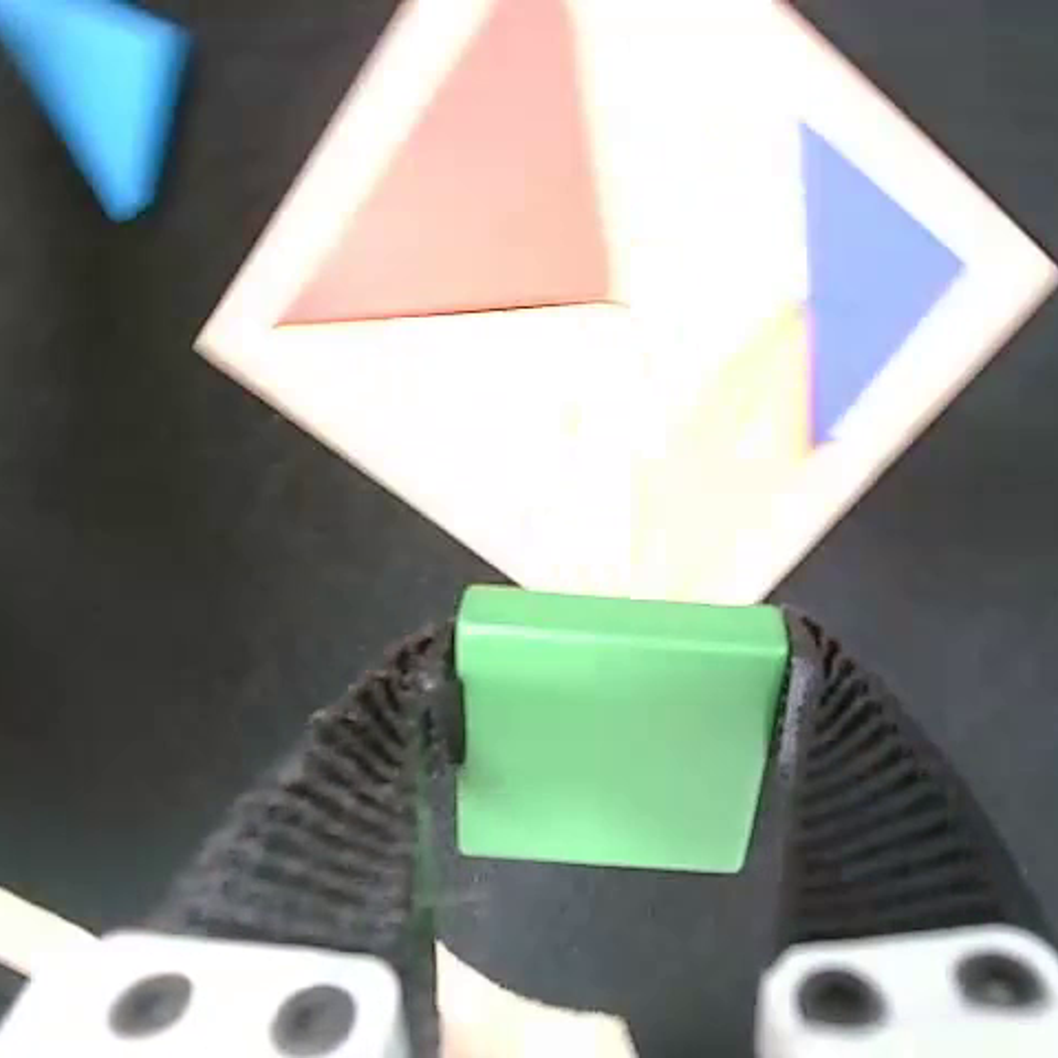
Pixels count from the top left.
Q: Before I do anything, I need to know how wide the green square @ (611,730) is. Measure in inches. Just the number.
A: 1.5
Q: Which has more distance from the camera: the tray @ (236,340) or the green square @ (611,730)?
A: tray
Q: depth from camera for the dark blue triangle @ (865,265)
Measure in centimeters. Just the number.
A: 20.3
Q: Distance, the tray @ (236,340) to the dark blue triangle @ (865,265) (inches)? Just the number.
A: 5.1
